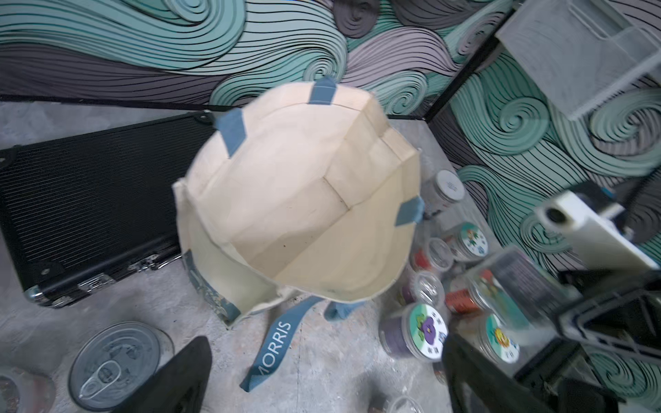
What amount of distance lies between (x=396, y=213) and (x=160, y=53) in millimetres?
516

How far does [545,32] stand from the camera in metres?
0.528

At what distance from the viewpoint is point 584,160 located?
0.568m

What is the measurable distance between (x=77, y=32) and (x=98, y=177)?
0.250m

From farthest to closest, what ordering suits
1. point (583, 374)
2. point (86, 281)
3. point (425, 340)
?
point (583, 374)
point (425, 340)
point (86, 281)

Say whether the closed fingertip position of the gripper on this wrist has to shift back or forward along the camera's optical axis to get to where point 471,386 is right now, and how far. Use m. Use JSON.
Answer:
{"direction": "back", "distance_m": 0.018}

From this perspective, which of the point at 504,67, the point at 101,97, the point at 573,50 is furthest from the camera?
the point at 504,67

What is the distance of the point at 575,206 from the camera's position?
0.739 ft

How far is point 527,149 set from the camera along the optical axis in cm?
65.8

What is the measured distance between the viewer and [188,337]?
0.327m

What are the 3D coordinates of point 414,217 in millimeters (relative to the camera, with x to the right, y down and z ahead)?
(117, 9, 309)

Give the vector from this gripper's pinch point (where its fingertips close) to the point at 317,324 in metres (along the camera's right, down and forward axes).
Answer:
(-0.015, 0.132, 0.302)

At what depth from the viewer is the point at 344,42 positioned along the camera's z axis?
552mm

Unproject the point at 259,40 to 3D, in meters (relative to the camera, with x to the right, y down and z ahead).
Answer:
(-0.140, -0.334, 0.485)

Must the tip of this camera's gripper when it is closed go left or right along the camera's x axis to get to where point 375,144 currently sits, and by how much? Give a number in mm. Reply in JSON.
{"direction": "right", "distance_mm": 80}

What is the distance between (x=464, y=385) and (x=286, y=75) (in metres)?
0.629

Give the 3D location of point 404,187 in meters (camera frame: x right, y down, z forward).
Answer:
(0.119, -0.034, 0.354)

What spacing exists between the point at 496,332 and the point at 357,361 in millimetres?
264

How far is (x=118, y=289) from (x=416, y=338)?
445 millimetres

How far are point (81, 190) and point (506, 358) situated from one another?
2.300 ft

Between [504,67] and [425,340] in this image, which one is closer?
[425,340]

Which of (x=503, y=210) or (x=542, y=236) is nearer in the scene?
(x=542, y=236)

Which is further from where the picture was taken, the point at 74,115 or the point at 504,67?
the point at 504,67

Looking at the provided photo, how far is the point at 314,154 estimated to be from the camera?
43.2cm

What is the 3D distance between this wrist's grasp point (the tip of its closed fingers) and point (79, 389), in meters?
0.285

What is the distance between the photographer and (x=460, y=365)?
82 millimetres

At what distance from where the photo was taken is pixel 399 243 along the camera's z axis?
1.017 feet
